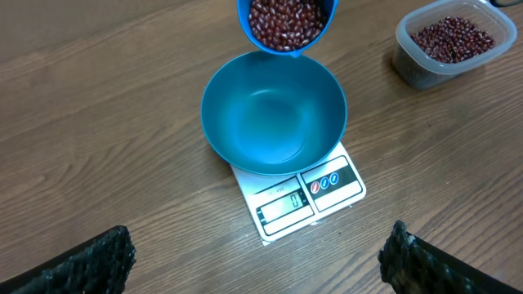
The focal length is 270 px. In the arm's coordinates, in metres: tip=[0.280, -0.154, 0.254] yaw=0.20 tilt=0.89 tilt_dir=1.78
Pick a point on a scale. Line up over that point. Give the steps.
Scale: pixel (300, 201)
Going straight down, the gripper lands at: (261, 262)
Gap right in the picture ≈ 0.048 m
Gap up in the picture ≈ 0.073 m
Picture right, in the arm's axes = (cos(yaw), sin(yaw)) = (cos(0.20), sin(0.20)) = (0.980, 0.199)
Picture up, in the arm's axes = (-sin(yaw), cos(yaw)) = (-0.199, 0.980)
Move = gap right × picture right + gap up × picture up = 0.048 × (0.980, 0.199) + 0.073 × (-0.199, 0.980) = (0.033, 0.081) m
Target = tip + move = (0.280, -0.154) + (0.033, 0.081) = (0.313, -0.073) m
Distance to move = √(0.033² + 0.081²) = 0.087 m
Already lined up (within 0.02 m)? 0.087 ≥ 0.02, so no
